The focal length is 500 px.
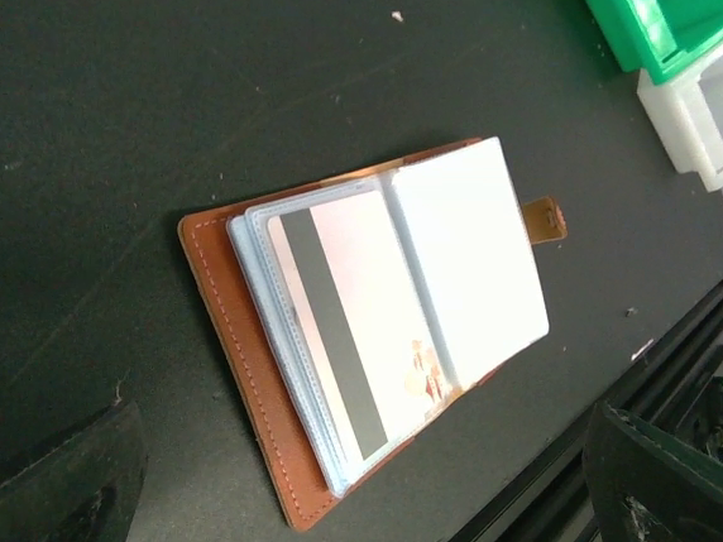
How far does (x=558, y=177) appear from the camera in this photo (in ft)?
1.00

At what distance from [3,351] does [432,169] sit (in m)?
0.15

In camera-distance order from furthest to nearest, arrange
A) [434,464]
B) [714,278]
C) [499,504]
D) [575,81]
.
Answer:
[714,278], [575,81], [499,504], [434,464]

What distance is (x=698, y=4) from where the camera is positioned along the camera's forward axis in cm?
40.7

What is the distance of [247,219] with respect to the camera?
5.95 inches

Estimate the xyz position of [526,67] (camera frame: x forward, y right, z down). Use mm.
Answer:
(303, 102, -126)

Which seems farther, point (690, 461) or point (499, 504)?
point (499, 504)

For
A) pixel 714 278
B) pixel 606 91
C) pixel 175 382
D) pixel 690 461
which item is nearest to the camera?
pixel 690 461

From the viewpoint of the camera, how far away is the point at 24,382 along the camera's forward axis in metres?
0.12

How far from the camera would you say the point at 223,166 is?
160 millimetres

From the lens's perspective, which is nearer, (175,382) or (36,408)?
(36,408)

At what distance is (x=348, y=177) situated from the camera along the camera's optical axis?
19.3cm

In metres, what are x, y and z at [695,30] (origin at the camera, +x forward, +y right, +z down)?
(0.386, 0.265, -0.190)

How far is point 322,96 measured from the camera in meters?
0.19

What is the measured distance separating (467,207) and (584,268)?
0.14 m

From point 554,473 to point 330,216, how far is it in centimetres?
19.5

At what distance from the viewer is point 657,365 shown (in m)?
0.37

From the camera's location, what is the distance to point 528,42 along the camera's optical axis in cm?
31.0

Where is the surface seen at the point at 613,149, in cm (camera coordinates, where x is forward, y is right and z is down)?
(37.1, 19.0, -9.2)

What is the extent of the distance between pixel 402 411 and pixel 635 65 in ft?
1.20

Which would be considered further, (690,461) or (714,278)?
(714,278)

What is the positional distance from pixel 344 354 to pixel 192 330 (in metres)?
0.05

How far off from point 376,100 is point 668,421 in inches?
12.08
